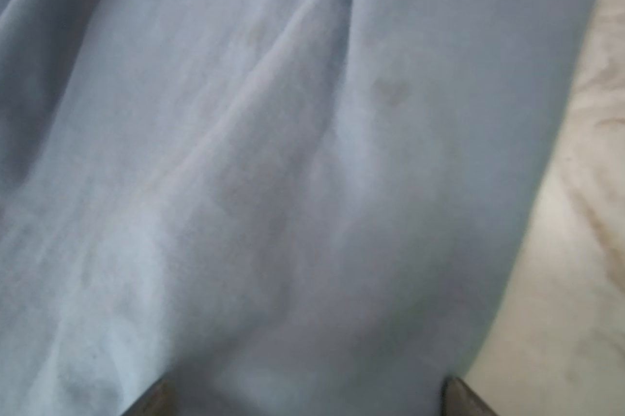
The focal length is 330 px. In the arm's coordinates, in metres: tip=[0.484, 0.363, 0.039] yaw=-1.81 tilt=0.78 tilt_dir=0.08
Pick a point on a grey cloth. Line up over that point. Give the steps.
Grey cloth: pixel (200, 141)
Where the gripper would land: (314, 387)
Error right in the picture ~ -0.039 m
Error up in the picture ~ 0.079 m
Picture right, in the arm's axes = (cos(yaw), sin(yaw)) = (cos(-1.81), sin(-1.81)) = (-0.237, -0.972)
Picture up, in the arm's axes = (-sin(yaw), cos(yaw)) = (0.972, -0.237)
Move = error right * picture right + error up * picture up = -0.039 * (-0.237, -0.972) + 0.079 * (0.972, -0.237) = (0.086, 0.019) m
Target = tip + move = (0.484, 0.363) + (0.086, 0.019) = (0.570, 0.382) m
Length of the move = sqrt(0.086**2 + 0.019**2) = 0.088 m
Lined up before moving (within 0.02 m)? 0.088 >= 0.02, so no
